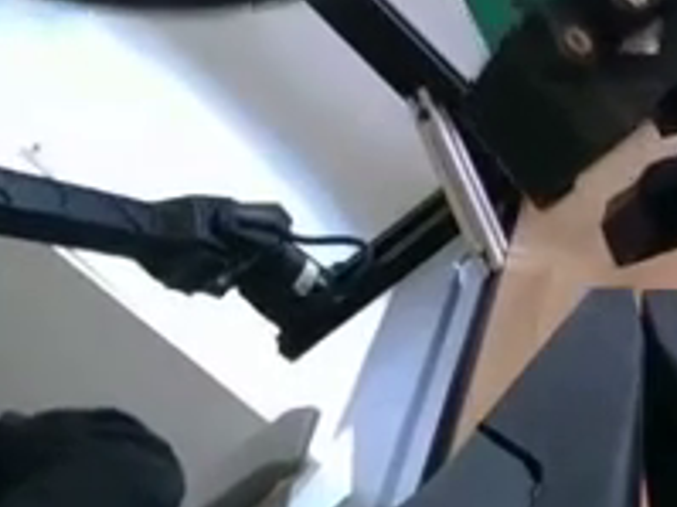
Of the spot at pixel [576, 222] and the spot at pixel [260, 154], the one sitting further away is the spot at pixel [260, 154].
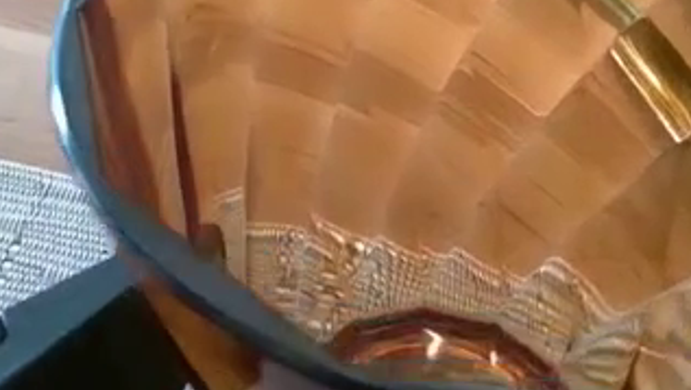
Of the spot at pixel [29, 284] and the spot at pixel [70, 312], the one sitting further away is the spot at pixel [29, 284].
